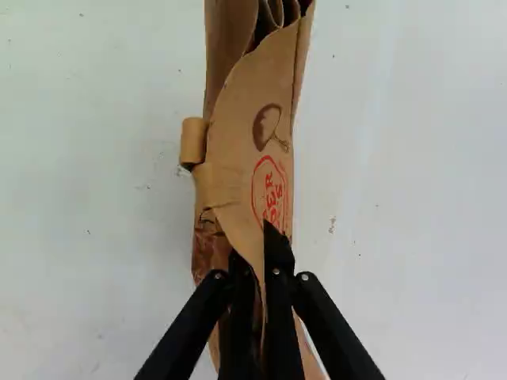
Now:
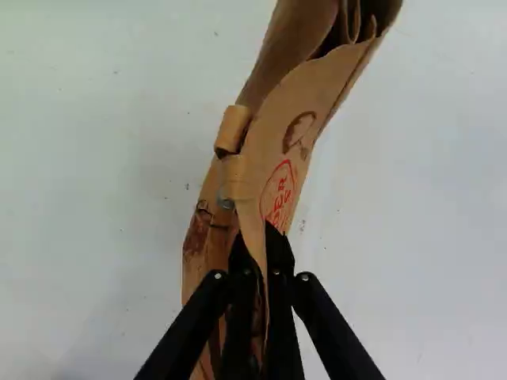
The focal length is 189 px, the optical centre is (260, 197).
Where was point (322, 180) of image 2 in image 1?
[357, 165]
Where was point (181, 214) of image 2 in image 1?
[169, 210]
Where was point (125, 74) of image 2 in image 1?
[92, 15]
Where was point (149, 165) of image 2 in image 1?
[123, 141]
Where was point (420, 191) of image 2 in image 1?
[476, 181]
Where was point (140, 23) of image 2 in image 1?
out of view
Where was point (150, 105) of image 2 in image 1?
[124, 58]
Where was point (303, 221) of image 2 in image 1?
[333, 219]
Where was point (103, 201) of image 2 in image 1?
[60, 191]
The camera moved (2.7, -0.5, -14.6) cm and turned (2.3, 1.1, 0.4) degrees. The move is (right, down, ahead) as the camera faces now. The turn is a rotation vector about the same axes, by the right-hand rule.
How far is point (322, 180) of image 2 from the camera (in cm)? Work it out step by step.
Match in image 1: (357, 165)
Lens distortion: small
Without the rotation = (357, 165) rotated by (-2.3, -1.1, -0.4) degrees = (352, 172)
Disparity in x = 352 - 322 = 30 px
Pixels from centre = 352 - 260 = 92 px
Depth = (focal length × move right - pixels from centre × move ahead) / disparity = (189 × 2.7 - 92 × (-14.6)) / 30 = (510.3 - (-1343.2)) / 30 = 1853.5 / 30 = 61.8 cm
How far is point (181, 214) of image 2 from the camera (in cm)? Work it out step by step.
Match in image 1: (169, 210)
Lens distortion: small
Without the rotation = (169, 210) rotated by (-2.3, -1.1, -0.4) degrees = (164, 218)
Disparity in x = 164 - 181 = -17 px
Pixels from centre = 164 - 260 = -96 px
Depth = (focal length × move right - pixels from centre × move ahead) / disparity = (189 × 2.7 - (-96) × (-14.6)) / (-17) = (510.3 - 1401.6) / (-17) = -891.3 / (-17) = 52.4 cm
